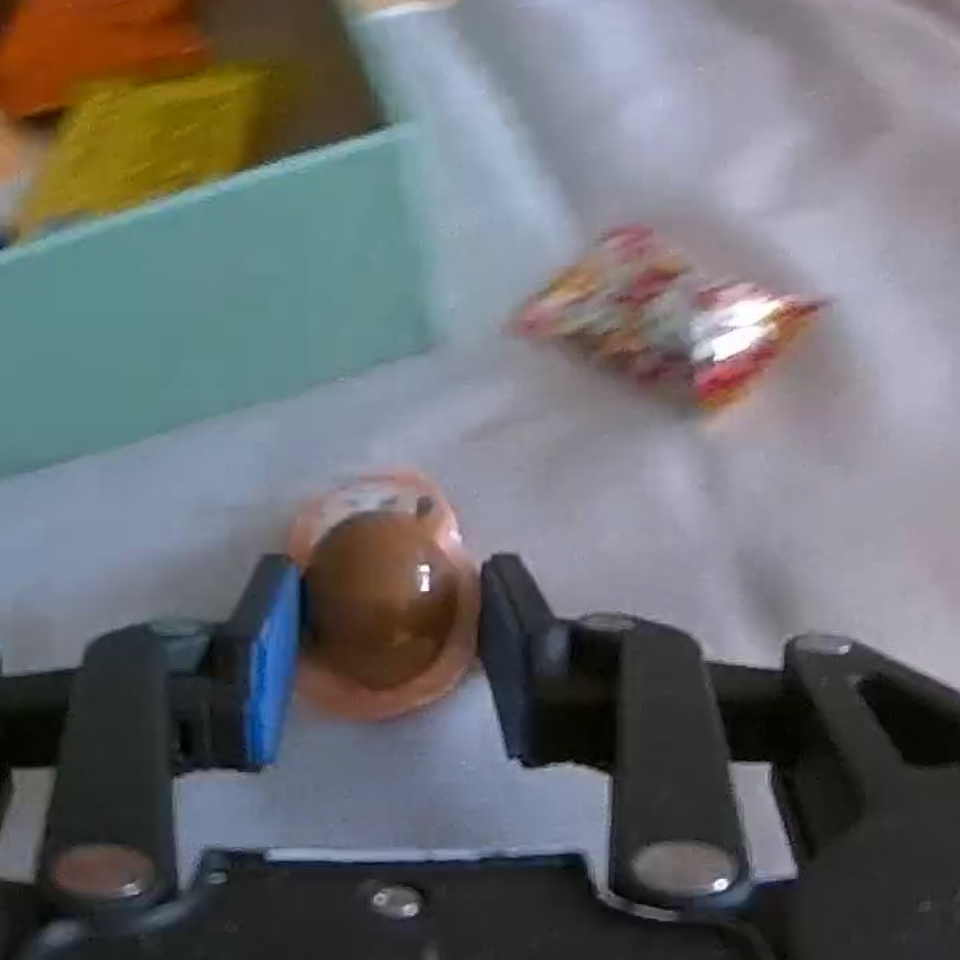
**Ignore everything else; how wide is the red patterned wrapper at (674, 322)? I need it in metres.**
About 0.026 m

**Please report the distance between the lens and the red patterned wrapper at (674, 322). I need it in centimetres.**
About 19.9 cm

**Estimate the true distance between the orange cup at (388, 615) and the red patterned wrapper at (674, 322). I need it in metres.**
About 0.098 m

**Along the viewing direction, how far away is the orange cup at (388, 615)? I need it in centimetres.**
About 13.1 cm

